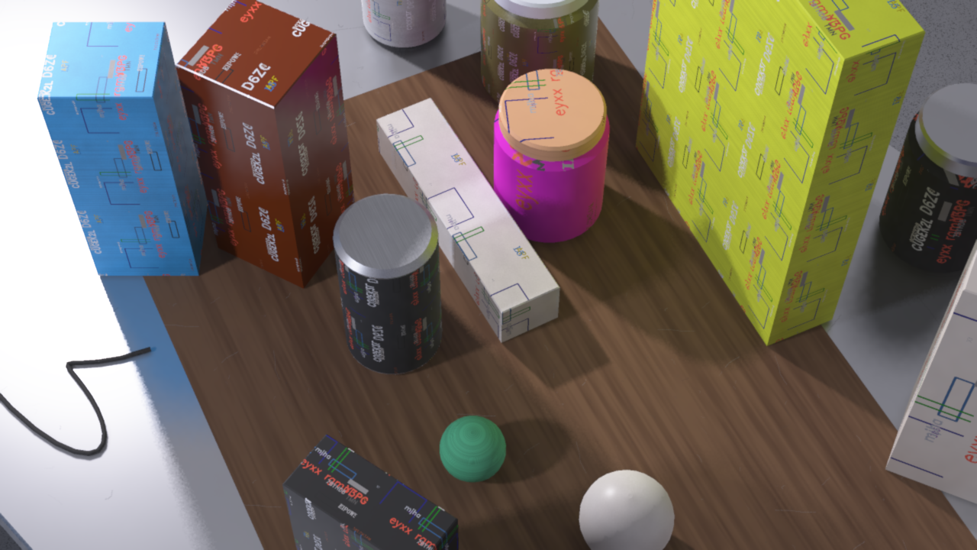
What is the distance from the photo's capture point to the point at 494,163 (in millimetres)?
1120

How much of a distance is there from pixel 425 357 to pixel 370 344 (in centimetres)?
4.4

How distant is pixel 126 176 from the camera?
103.9 cm

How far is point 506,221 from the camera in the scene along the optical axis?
1.113m

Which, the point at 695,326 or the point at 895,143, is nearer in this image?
the point at 695,326

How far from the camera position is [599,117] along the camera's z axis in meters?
1.077

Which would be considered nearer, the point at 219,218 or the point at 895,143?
the point at 219,218

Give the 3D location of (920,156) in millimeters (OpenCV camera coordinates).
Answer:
(286, -79, 1062)

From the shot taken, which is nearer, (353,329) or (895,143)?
(353,329)

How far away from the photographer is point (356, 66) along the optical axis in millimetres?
1246

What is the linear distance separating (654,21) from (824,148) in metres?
0.203

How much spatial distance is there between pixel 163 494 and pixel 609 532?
11.47 inches

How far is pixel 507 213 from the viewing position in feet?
3.665

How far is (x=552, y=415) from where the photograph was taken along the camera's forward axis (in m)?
1.068

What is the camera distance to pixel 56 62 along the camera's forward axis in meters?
0.992

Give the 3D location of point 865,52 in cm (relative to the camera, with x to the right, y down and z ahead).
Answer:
(20.4, -12.0, 86.7)

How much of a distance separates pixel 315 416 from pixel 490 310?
0.454 ft
